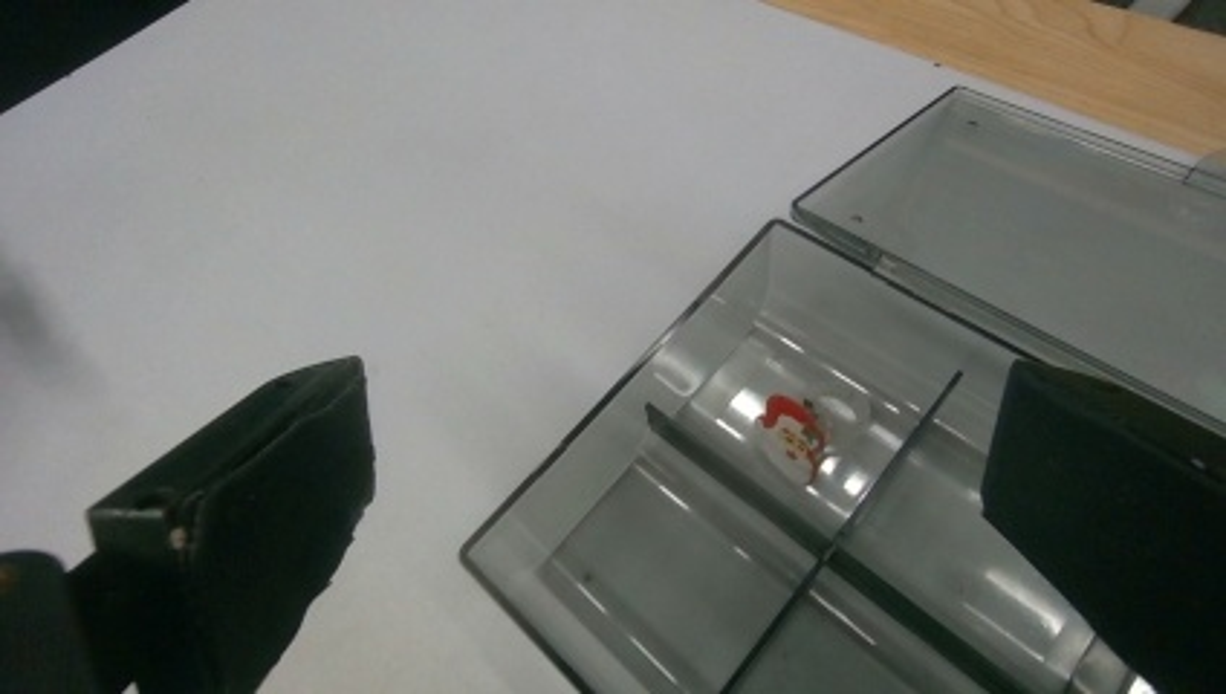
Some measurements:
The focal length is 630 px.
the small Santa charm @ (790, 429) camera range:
18.4 centimeters
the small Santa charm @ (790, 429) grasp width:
1.9 centimeters
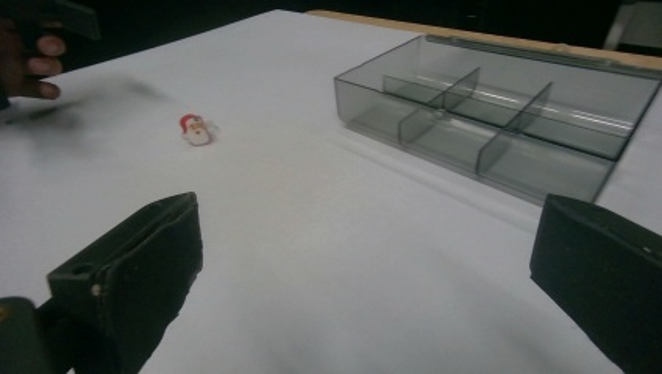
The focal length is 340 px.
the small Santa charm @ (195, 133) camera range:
28.1 centimeters
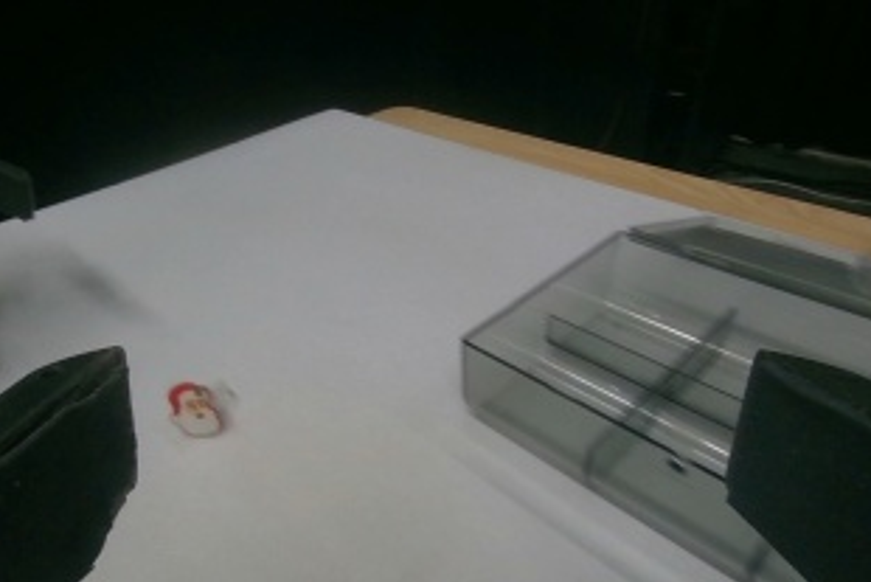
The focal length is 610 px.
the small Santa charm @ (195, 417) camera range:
27.4 centimeters
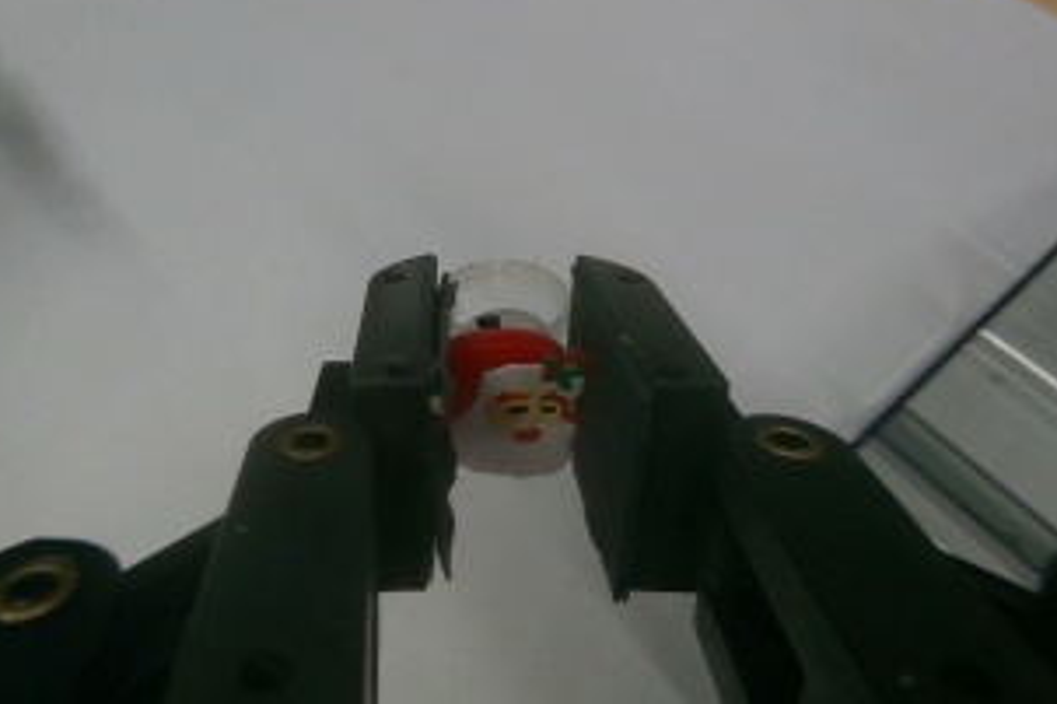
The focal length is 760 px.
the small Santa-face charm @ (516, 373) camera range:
8.3 centimeters
